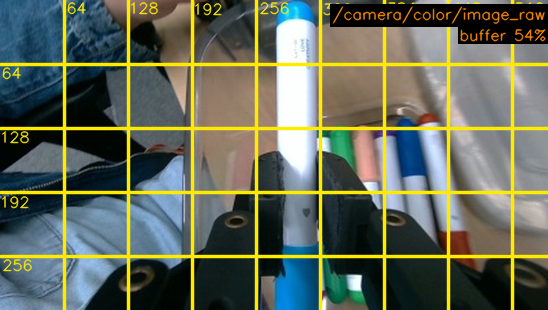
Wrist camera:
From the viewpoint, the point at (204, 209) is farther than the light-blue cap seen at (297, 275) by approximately 4.5 centimetres.
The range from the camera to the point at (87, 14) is 27.9 centimetres.
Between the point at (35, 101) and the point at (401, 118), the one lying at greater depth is the point at (35, 101).
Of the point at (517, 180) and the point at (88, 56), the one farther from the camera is the point at (88, 56).
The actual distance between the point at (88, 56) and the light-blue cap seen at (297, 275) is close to 33.0 centimetres.
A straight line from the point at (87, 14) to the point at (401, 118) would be 31.7 centimetres long.
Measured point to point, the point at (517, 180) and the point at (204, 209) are 21.1 centimetres apart.
